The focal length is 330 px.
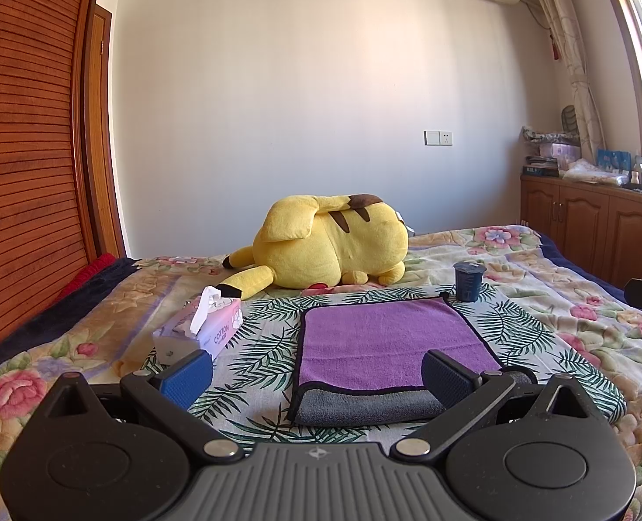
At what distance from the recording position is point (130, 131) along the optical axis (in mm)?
1567

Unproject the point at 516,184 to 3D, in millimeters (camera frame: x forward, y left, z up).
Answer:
(1710, -1199, 484)

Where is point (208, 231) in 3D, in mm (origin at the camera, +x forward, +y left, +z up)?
(1771, 637, 167)

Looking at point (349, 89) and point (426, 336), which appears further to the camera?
point (349, 89)

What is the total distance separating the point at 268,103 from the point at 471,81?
1177mm

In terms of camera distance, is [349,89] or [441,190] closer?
[349,89]

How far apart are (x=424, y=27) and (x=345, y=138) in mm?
876

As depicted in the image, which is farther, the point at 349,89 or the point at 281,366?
the point at 349,89

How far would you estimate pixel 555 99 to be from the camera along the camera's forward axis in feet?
5.050

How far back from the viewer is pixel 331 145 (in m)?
1.661

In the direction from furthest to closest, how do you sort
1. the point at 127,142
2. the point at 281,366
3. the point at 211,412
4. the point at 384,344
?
the point at 127,142 → the point at 384,344 → the point at 281,366 → the point at 211,412

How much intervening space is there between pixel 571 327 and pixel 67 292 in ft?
3.687

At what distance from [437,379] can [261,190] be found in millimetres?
1698

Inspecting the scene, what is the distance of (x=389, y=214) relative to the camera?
0.775 meters

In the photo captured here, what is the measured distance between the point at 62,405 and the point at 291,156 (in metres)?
1.716

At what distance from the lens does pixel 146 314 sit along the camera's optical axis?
0.610 meters

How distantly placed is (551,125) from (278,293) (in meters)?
2.057

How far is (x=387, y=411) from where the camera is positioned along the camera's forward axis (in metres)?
0.312

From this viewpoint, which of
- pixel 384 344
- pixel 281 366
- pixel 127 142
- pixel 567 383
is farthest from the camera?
pixel 127 142

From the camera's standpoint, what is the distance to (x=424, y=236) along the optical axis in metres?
1.044

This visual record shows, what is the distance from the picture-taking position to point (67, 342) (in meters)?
0.449

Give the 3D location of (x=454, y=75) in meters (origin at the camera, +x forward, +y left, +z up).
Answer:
(1.548, -0.767, 1.080)

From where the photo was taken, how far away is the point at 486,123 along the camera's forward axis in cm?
162.2
